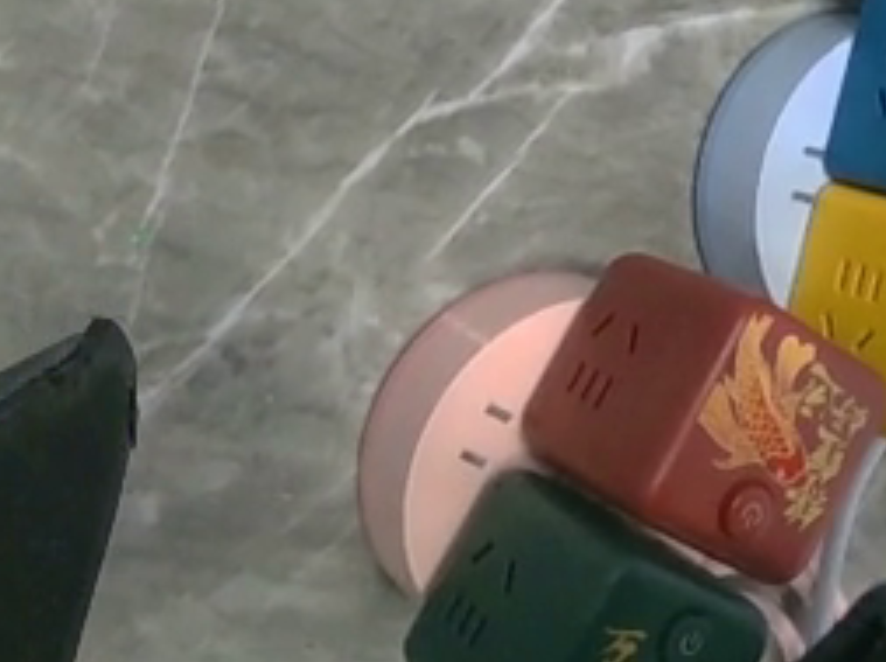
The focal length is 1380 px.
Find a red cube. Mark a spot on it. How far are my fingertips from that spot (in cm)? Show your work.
Where the fingertips would meet: at (522, 371), depth ~ 14.9 cm
Red cube: at (695, 408), depth ~ 29.7 cm
Ahead = object depth - fingertip depth = 29.7 - 14.9 = 14.8 cm
Right of the fingertips ~ 3.2 cm
Down from the fingertips ~ 2.6 cm
Total distance = sqrt(ahead**2 + right**2 + down**2) = sqrt(14.8**2 + 3.2**2 + 2.6**2) = 15.4 cm
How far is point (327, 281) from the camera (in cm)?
34.2
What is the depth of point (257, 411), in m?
0.338
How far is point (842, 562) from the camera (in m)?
0.426
